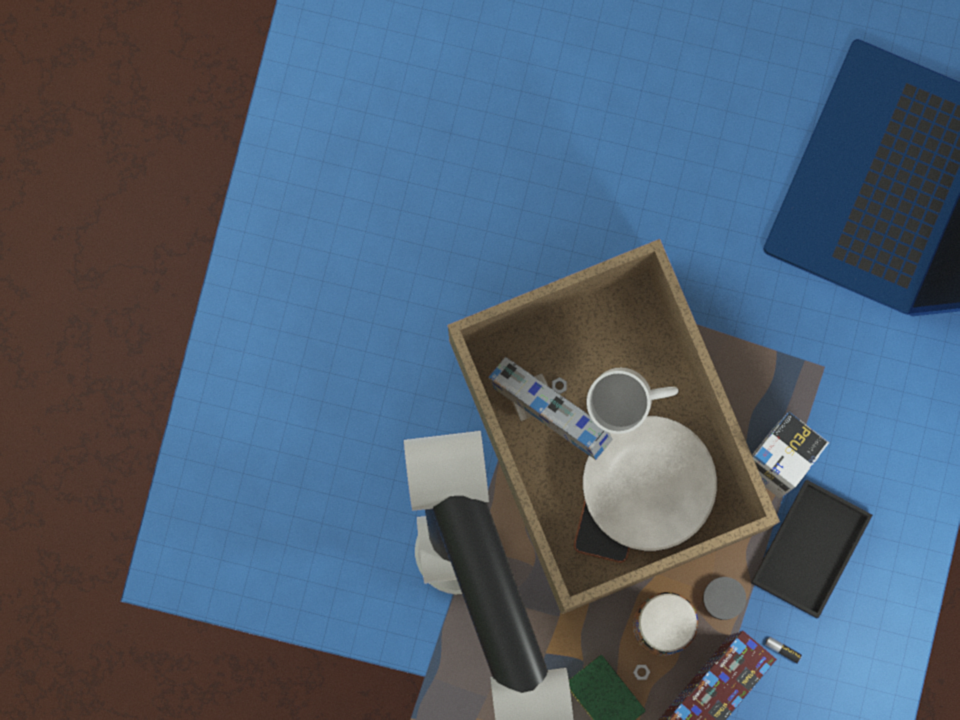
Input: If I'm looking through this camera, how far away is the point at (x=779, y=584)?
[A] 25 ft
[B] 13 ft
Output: B
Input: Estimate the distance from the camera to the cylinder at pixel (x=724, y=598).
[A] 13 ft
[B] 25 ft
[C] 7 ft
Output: A
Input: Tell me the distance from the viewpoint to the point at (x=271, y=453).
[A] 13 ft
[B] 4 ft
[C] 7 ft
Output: A
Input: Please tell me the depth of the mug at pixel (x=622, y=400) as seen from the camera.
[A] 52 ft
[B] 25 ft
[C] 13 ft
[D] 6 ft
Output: C
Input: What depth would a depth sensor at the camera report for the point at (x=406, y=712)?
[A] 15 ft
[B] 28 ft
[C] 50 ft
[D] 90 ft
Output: A
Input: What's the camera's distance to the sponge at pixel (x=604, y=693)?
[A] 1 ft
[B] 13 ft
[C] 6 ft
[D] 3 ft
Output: B
